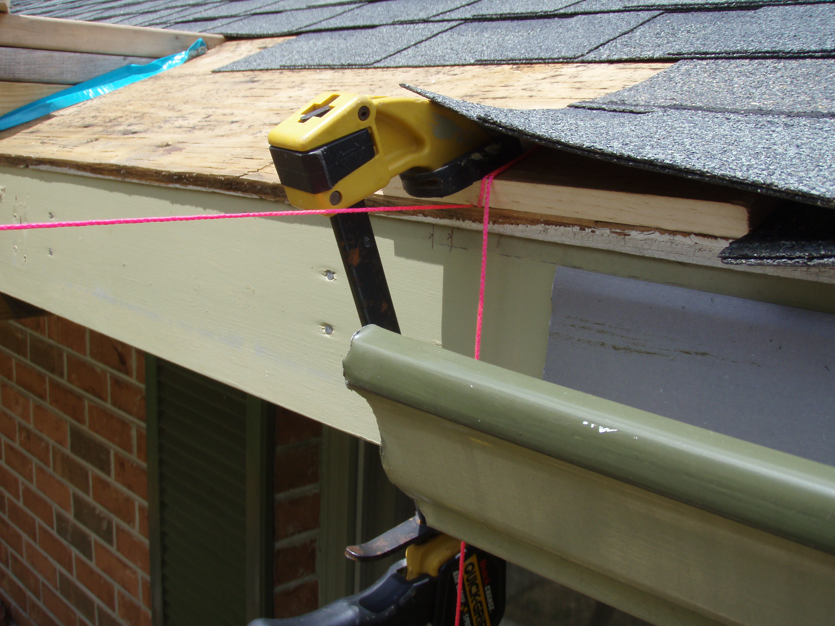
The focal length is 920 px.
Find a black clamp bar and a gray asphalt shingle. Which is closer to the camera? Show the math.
Black clamp bar: at (364, 269), depth ≈ 69.3 cm
Gray asphalt shingle: at (518, 39), depth ≈ 103.9 cm
Comparison: 69.3 < 103.9
Closer to the camera: black clamp bar
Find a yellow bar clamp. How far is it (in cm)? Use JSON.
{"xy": [364, 146], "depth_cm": 64.3}
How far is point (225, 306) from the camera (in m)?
0.926
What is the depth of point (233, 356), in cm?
93.6
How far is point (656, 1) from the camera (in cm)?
103.7
